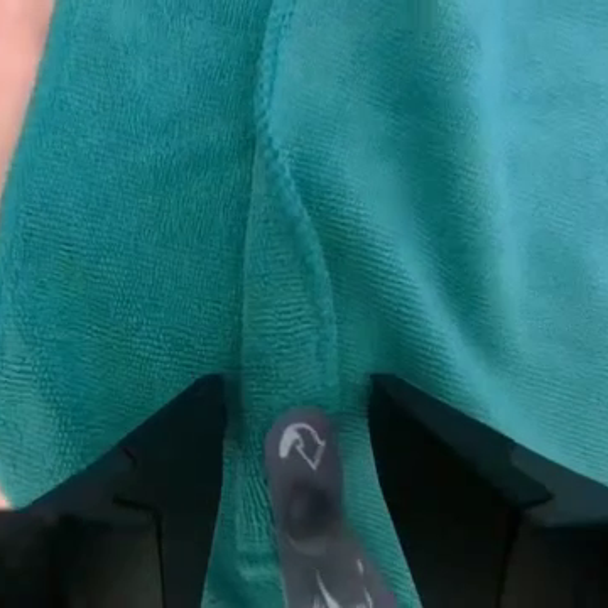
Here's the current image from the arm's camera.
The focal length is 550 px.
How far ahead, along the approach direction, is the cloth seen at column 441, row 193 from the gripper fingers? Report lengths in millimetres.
Estimated 18 mm.

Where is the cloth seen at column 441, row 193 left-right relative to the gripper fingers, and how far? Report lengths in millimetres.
Estimate: 29 mm right.

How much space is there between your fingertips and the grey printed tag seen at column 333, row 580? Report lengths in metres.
Distance is 0.035 m.

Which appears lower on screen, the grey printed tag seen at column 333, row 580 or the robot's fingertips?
In the image, the grey printed tag seen at column 333, row 580 appears lower than the robot's fingertips.

